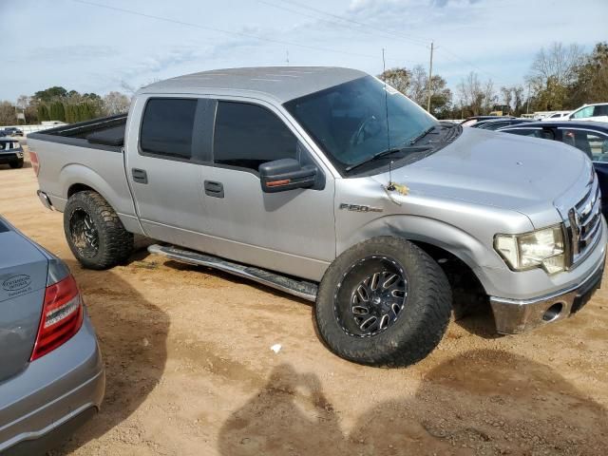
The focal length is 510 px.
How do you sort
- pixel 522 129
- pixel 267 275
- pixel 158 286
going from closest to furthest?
pixel 267 275 < pixel 158 286 < pixel 522 129

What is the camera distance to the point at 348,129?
12.7 ft

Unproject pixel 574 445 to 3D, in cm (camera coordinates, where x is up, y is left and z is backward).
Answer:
(-108, -134, -254)

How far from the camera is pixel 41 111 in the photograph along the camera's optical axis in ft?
235

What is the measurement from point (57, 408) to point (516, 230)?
2446 millimetres

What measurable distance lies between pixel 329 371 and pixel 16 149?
19.6 meters

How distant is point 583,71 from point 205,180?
53454 mm

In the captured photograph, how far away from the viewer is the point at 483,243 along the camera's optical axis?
2949 millimetres

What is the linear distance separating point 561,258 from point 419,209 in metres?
0.86

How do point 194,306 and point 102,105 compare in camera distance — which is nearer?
point 194,306

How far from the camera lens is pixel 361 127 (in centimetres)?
392

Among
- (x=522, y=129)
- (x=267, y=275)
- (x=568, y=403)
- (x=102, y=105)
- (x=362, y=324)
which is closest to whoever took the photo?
(x=568, y=403)

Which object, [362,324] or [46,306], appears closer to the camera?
[46,306]

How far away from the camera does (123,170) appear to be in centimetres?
488

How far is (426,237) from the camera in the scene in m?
3.20

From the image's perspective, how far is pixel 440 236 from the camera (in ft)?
10.2

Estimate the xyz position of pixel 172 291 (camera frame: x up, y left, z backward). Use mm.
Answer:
(-610, 1270, -4938)

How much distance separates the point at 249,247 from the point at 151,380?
1.27 m

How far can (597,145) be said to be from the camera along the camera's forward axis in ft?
21.3

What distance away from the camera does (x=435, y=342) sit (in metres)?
3.14

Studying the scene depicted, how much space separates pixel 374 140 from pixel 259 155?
0.88 m

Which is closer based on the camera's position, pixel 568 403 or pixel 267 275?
pixel 568 403

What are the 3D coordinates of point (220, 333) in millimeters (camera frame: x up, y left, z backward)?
(-825, 648, -3986)
